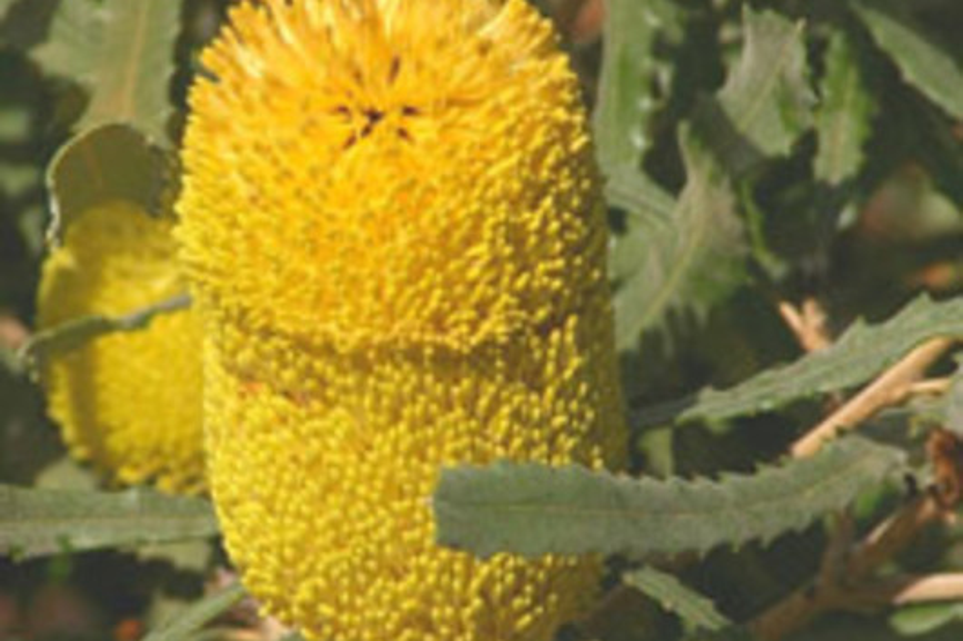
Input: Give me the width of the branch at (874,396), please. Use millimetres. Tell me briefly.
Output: The estimated width of the branch at (874,396) is 6mm.
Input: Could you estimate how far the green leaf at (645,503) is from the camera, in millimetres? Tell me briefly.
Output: The estimated depth of the green leaf at (645,503) from the camera is 644mm.
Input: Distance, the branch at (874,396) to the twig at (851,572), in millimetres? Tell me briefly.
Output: The real-world distance between the branch at (874,396) and the twig at (851,572) is approximately 39mm.
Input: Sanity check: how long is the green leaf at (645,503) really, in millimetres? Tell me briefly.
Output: Judging from the image, the green leaf at (645,503) is about 88mm long.
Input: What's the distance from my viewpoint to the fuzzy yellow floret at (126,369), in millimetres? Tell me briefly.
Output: Seen from the camera, the fuzzy yellow floret at (126,369) lies at a depth of 803mm.
